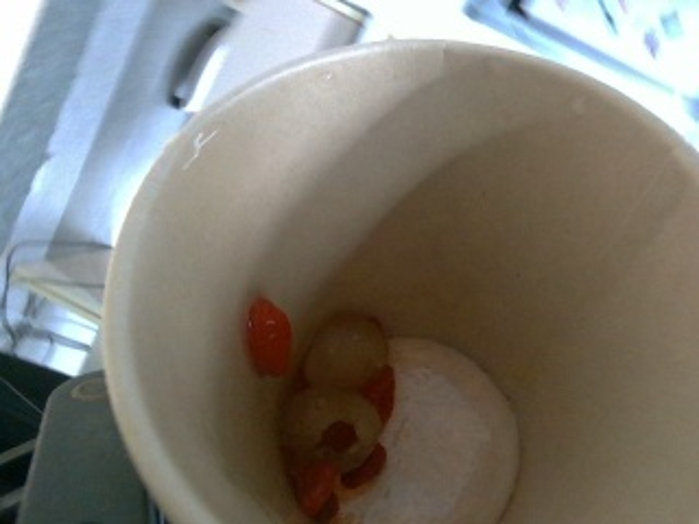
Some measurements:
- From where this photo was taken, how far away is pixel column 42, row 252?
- Approx. 157.1 cm.
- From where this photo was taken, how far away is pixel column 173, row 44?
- Approx. 165.7 cm.
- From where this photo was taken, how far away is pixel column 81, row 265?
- Approx. 171.1 cm.
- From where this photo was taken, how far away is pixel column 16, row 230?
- Approx. 141.3 cm.
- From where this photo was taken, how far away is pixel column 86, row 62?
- Approx. 133.3 cm.
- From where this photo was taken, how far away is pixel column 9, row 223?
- Approx. 137.6 cm.
